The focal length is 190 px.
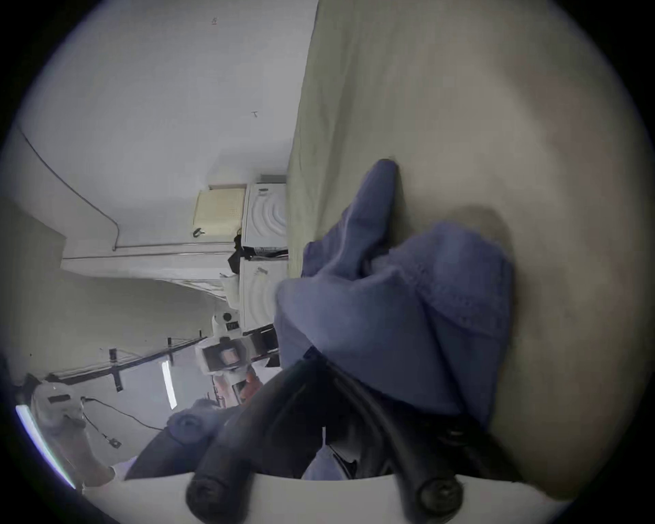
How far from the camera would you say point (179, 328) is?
18.342ft

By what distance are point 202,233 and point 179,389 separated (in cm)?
620.4

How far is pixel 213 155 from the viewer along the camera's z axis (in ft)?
3.829

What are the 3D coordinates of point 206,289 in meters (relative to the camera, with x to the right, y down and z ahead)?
(-2.487, 0.549, 3.484)

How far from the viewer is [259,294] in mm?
1223

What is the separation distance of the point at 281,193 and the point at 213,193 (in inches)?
26.40

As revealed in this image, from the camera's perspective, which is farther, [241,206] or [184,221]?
[184,221]

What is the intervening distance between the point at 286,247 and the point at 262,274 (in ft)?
0.844

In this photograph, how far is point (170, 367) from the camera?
4.272 metres

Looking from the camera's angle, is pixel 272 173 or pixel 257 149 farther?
pixel 272 173

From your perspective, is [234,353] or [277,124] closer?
[234,353]

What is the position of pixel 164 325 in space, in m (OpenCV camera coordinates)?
(-6.135, 2.395, 5.371)

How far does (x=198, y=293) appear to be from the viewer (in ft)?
20.402

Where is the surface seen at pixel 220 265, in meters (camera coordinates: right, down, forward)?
(-1.242, 0.032, 2.028)

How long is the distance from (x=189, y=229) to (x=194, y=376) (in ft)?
17.388

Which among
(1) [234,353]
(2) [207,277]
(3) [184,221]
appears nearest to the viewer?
(1) [234,353]

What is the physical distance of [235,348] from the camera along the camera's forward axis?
0.807 feet

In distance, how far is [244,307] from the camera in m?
1.180

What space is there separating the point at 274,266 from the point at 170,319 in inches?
286.84

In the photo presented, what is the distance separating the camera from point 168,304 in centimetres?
564.1

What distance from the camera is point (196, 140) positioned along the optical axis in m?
0.975

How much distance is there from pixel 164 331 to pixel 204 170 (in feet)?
23.957

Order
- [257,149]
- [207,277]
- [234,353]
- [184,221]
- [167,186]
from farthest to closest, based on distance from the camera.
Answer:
[207,277] > [184,221] > [167,186] > [257,149] > [234,353]
